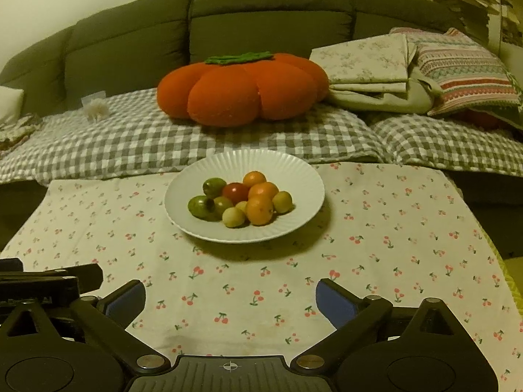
Out of the orange fruit @ column 260, row 207 and the orange pumpkin cushion @ column 223, row 91, which is bigger in real life? Format: JSON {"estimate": "orange pumpkin cushion"}
Determine whether the orange pumpkin cushion @ column 223, row 91 is down or up from the orange fruit @ column 260, row 207 in the image. Format: JSON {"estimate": "up"}
Within the camera frame, is the orange pumpkin cushion @ column 223, row 91 situated up or down from the white plate @ column 292, row 176? Format: JSON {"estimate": "up"}
